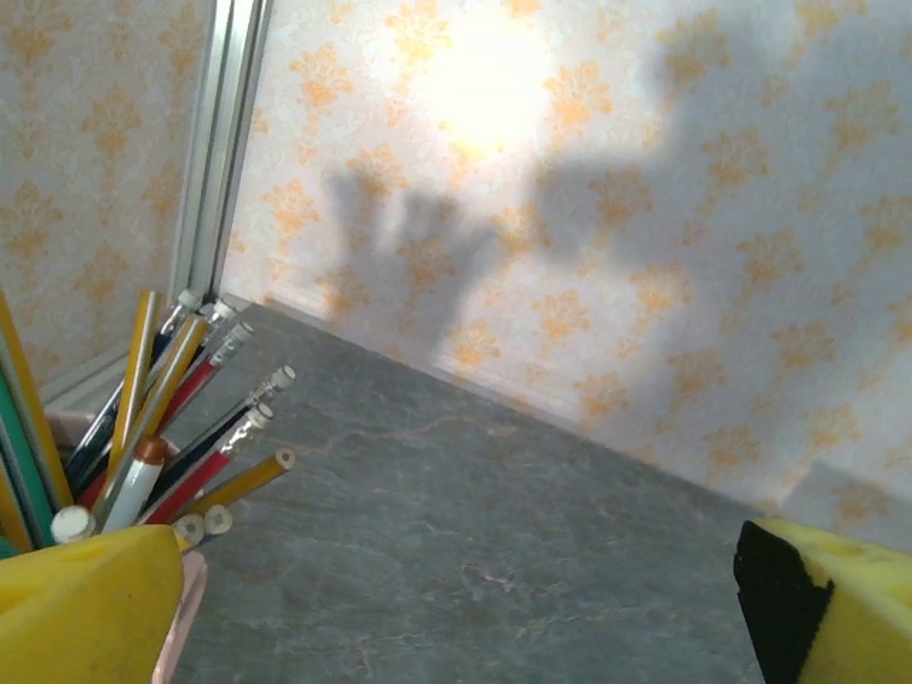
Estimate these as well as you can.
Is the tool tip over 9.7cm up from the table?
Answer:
yes
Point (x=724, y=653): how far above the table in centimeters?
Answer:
roughly 0.0cm
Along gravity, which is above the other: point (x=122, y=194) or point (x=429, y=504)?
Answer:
point (x=122, y=194)
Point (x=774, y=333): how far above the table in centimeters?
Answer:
roughly 16.2cm
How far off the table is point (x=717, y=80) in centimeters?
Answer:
roughly 33.3cm
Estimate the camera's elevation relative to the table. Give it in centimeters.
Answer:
roughly 28.0cm
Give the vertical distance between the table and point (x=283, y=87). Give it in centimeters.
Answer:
roughly 20.3cm
